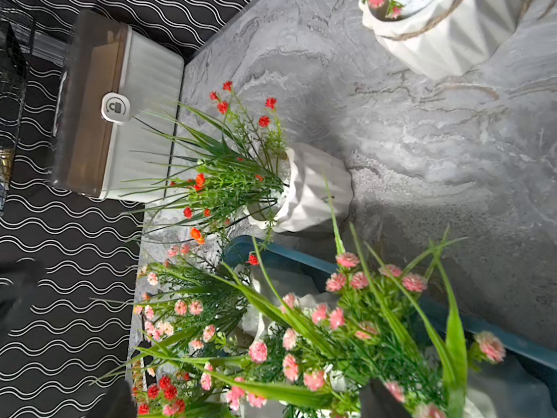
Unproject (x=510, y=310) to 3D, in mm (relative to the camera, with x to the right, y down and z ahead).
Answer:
(155, 64, 239)

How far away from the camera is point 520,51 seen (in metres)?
0.259

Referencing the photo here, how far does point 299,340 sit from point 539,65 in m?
0.242

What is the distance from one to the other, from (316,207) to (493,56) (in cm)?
17.3

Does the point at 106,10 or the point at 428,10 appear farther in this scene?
the point at 106,10

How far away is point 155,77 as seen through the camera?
2.183ft

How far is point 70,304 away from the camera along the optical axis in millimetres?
706

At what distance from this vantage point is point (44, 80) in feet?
2.274

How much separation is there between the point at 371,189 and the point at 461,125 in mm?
88

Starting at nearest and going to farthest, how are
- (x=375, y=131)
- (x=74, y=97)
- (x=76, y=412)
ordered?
(x=375, y=131) → (x=74, y=97) → (x=76, y=412)

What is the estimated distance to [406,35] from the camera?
24.6 cm

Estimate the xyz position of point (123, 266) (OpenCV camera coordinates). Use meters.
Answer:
(-0.385, 0.131, 0.786)

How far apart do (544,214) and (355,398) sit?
6.76 inches

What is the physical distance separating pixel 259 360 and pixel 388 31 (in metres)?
0.228

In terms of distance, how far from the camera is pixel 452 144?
11.12 inches

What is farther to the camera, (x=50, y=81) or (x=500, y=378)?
(x=50, y=81)

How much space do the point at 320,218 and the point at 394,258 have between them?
0.073 metres

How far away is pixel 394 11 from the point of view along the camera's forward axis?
241mm

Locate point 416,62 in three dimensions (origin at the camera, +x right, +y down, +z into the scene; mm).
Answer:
(107, -107, 273)

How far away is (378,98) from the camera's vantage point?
34.0cm

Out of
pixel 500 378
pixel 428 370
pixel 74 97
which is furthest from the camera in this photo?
pixel 74 97

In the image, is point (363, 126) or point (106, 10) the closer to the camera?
point (363, 126)

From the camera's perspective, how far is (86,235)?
739mm
